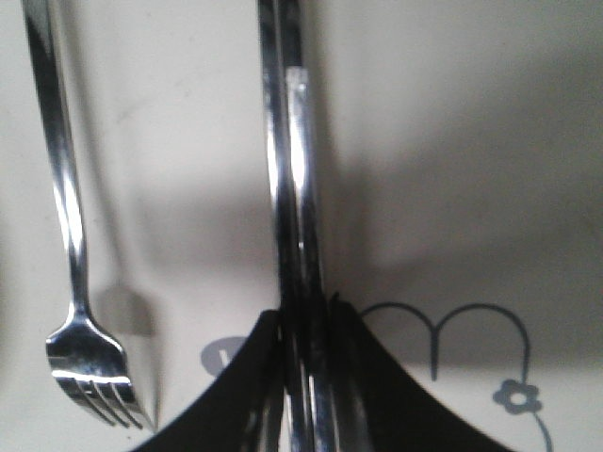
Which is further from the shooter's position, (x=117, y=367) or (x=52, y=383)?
(x=52, y=383)

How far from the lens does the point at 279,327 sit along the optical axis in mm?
101

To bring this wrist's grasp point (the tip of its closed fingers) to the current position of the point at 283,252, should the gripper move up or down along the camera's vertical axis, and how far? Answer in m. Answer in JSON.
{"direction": "up", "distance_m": 0.023}

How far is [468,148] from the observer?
0.106 m

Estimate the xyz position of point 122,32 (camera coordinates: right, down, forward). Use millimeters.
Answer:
(-42, -44, 112)

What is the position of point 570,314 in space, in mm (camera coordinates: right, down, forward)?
(66, 24, 113)

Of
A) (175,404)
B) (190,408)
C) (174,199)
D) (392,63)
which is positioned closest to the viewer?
(190,408)

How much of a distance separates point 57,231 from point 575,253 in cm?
13.5

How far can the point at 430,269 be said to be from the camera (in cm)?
11.6

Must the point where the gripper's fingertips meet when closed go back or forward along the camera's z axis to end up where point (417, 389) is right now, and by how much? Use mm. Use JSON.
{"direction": "back", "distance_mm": 40}

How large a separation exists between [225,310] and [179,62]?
2.63 inches

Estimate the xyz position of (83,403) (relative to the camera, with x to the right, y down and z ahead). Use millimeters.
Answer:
(-62, 54, 135)

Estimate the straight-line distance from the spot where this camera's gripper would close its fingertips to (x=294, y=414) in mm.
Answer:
20

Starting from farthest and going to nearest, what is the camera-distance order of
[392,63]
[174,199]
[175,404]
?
[175,404] → [174,199] → [392,63]

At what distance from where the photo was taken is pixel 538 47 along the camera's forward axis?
9.7 cm

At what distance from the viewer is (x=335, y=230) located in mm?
118

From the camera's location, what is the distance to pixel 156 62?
11.2 cm

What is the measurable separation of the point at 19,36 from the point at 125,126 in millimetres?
33

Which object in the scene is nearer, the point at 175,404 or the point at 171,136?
the point at 171,136

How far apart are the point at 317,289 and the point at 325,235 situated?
1.4 centimetres

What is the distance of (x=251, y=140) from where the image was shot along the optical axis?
11.4 centimetres

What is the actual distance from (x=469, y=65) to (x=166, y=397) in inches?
4.99

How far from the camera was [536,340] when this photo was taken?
0.384 ft

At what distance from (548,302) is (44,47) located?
5.24 inches

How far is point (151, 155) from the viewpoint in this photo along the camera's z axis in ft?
0.395

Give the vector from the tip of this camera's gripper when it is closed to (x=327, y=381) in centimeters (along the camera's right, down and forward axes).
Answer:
(0.4, 1.0, 0.2)
